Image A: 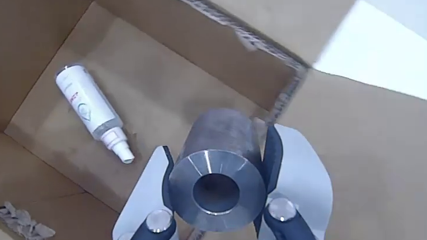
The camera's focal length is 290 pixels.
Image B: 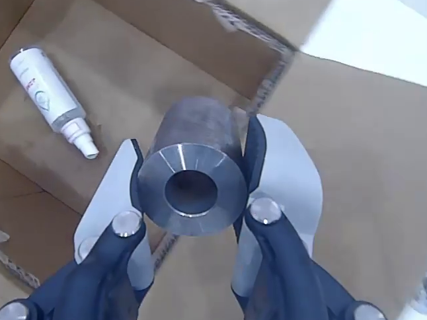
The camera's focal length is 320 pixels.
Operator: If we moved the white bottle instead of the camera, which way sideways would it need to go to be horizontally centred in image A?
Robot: Right
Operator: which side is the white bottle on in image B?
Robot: Left
